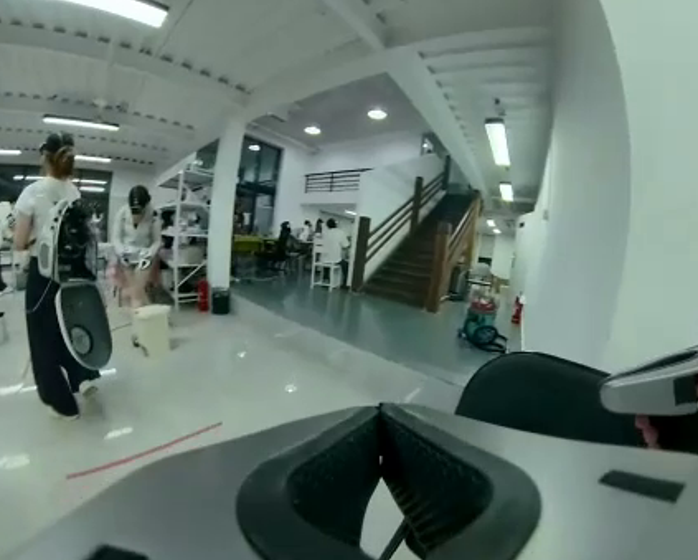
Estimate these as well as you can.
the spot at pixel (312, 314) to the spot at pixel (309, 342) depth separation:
0.4 m
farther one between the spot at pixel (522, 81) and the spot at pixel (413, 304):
The spot at pixel (413, 304)
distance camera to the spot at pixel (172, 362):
1.9 m
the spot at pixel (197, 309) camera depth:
3.2 m
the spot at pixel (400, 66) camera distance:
1.6 m
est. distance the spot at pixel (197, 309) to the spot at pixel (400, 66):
3.6 m
